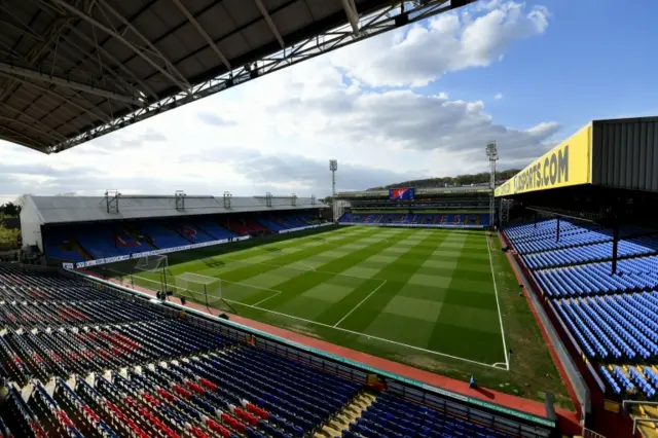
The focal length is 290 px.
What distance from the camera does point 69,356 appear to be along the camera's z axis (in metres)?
10.9

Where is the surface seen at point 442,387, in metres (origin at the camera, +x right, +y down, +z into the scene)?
(4.31, 6.37, 11.11)

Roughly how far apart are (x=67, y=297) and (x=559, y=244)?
37525 millimetres

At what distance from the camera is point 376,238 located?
156 ft

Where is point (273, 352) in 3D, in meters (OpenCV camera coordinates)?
(-2.39, 5.78, 12.72)

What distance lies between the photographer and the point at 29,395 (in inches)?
334

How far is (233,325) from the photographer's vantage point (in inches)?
554

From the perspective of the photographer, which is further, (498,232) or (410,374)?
(498,232)

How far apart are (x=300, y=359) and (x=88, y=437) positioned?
678 cm

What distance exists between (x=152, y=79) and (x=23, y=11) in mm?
4929

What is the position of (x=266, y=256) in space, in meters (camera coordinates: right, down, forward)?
(-7.26, 4.38, 34.22)

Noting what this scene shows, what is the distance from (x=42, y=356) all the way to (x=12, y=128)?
22850 millimetres

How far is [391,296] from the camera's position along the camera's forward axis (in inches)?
809

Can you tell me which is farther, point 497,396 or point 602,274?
point 602,274

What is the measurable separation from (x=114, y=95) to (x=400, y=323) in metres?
19.9

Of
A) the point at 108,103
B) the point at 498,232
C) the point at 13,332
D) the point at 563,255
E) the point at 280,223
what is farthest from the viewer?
the point at 280,223

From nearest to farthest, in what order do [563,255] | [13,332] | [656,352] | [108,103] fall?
[656,352]
[13,332]
[108,103]
[563,255]

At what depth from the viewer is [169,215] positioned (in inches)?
1679

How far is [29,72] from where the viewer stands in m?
13.3

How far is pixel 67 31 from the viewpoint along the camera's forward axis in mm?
13094

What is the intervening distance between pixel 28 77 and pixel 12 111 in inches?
396

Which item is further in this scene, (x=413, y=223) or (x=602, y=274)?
(x=413, y=223)

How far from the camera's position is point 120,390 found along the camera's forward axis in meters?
8.94
